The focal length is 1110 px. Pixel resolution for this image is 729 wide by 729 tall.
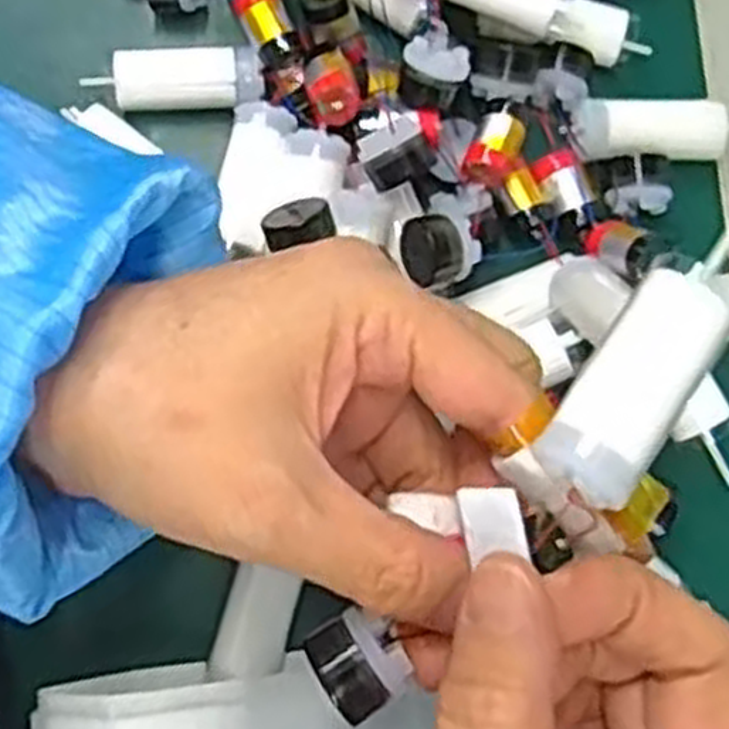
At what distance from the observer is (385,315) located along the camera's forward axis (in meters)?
0.235

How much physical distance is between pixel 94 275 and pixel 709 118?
0.235 meters

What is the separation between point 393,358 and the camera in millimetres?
237

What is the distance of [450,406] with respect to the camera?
0.791ft

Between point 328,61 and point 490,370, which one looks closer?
point 490,370

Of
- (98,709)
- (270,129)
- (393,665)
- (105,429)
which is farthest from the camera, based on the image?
(270,129)

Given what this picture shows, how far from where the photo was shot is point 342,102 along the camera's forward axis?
13.31 inches

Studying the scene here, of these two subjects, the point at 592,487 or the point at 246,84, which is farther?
the point at 246,84

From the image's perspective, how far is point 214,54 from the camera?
35.6cm

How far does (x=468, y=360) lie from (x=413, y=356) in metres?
0.012

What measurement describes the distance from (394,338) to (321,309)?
17 millimetres

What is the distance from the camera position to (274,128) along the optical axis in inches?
13.89

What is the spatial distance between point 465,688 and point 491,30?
23.3 centimetres

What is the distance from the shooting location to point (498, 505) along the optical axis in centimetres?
22.7

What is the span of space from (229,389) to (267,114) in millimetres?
153

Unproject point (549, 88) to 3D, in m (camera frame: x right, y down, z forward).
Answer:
(0.062, -0.092, 0.364)

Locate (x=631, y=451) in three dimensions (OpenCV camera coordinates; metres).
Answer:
(0.053, 0.017, 0.226)

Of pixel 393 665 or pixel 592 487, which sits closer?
pixel 592 487

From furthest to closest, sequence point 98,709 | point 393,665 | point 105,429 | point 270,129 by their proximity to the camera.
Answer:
point 270,129 → point 98,709 → point 393,665 → point 105,429

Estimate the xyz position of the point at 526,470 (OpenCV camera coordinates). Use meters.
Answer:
(0.034, 0.022, 0.242)

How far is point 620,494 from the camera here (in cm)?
23.0

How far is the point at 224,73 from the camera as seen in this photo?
0.356m

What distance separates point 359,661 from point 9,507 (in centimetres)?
8.5
